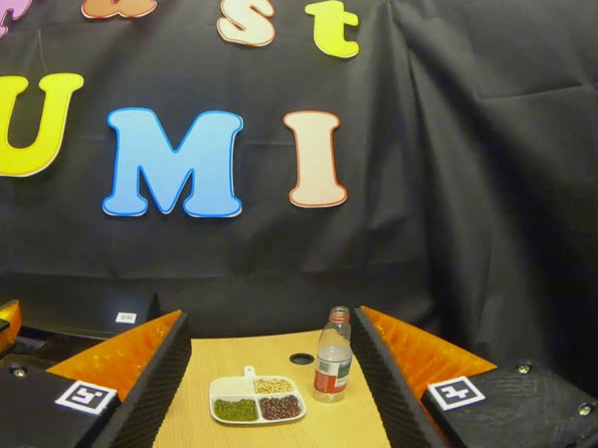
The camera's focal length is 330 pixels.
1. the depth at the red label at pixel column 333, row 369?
48.3 cm
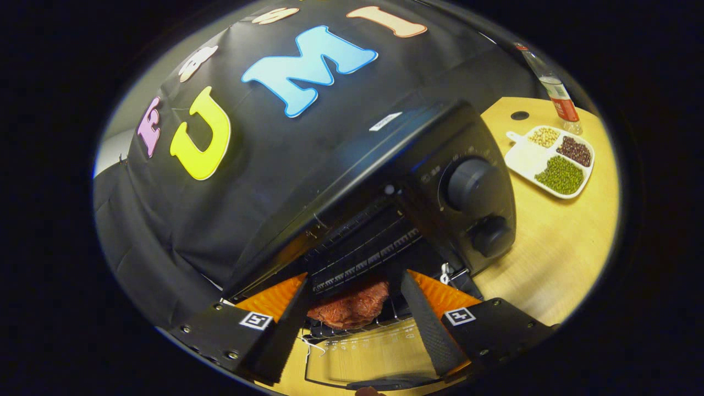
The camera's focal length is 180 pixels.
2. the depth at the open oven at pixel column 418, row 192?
9.1 cm
